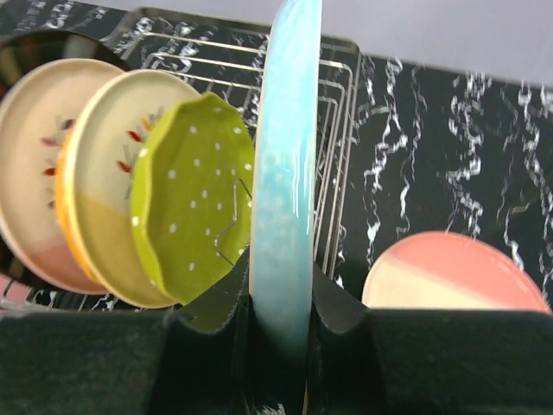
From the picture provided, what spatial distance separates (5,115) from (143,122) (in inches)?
3.49

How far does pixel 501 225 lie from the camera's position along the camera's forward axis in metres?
0.434

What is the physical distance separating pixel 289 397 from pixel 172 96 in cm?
28.2

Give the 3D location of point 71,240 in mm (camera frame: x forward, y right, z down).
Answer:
(238, -148, 21)

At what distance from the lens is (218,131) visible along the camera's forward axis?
32.7 centimetres

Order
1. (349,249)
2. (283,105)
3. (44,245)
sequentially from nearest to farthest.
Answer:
(283,105), (44,245), (349,249)

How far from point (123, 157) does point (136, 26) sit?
473 millimetres

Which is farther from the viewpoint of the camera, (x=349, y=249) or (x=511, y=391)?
(x=349, y=249)

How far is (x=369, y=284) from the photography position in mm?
378

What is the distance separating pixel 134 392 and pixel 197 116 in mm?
276

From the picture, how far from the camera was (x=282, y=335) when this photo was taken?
0.086 metres

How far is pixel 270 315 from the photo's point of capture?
86mm

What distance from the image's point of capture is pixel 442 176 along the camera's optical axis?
0.468 m

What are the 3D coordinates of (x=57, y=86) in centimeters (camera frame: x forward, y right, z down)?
(26.0, -17.3, -9.7)

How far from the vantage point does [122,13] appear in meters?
0.620

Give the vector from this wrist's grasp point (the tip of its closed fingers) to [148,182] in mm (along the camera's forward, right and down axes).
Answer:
(75, -86, -38)

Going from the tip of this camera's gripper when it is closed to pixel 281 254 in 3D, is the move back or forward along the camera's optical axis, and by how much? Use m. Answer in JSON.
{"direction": "back", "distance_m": 0.064}

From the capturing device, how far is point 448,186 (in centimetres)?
46.0

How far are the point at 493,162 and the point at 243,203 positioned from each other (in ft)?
1.218

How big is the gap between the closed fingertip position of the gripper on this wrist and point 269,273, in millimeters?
64

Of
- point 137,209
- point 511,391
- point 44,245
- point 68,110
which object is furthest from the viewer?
point 68,110

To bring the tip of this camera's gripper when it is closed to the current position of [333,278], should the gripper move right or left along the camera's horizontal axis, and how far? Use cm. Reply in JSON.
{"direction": "right", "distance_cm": 6.3}

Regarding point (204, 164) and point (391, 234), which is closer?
point (204, 164)

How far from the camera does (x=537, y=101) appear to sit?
21.64 inches

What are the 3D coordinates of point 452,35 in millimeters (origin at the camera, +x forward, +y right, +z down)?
(533, 275, -279)

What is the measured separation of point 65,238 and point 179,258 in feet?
0.292
